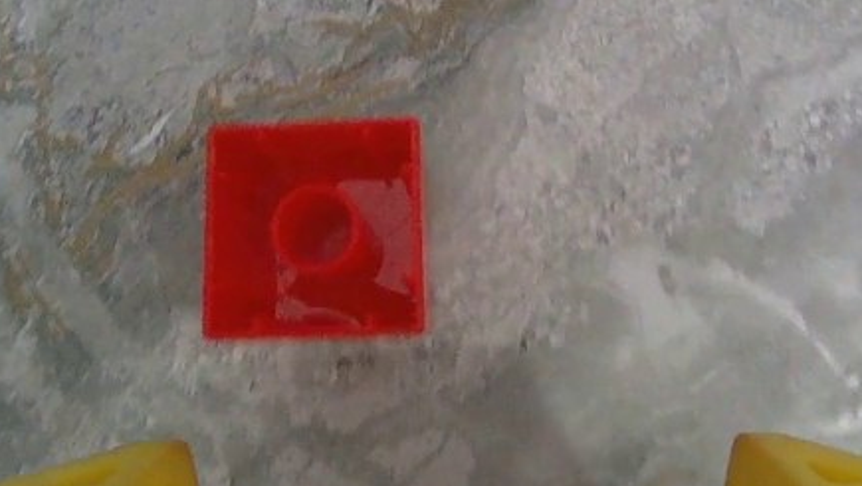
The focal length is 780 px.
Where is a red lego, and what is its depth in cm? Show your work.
Location: (312, 203)
Opposite edges: (207, 230), (421, 227)
Apparent span = √((421 - 207)² + (230 - 227)²) = 214 px
True span ≈ 3.1 cm
Depth = focal length · true span / apparent span = 780 · 3.1 / 214 = 11.3 cm
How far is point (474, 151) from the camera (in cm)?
13.8
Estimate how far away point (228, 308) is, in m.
0.111
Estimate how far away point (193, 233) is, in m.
0.137
